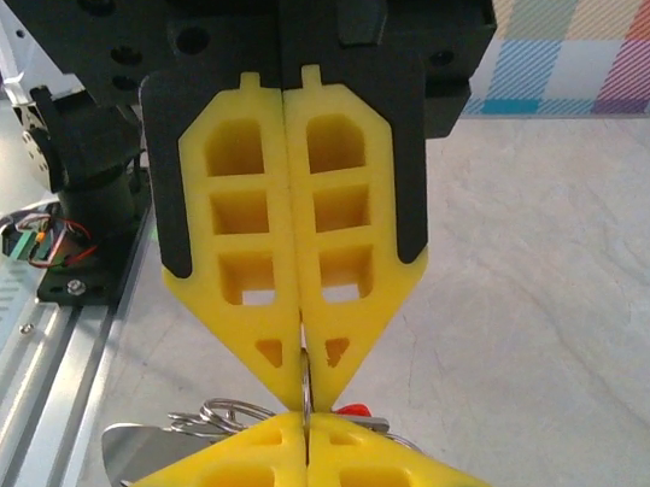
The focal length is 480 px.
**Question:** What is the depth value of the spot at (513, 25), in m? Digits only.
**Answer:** 0.677

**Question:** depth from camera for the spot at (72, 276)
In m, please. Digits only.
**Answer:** 0.398

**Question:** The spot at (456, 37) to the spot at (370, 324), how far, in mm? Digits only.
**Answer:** 72

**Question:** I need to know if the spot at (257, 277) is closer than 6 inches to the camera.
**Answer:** yes

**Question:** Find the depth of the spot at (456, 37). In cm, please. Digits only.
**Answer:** 11.6

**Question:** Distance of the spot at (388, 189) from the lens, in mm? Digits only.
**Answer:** 90

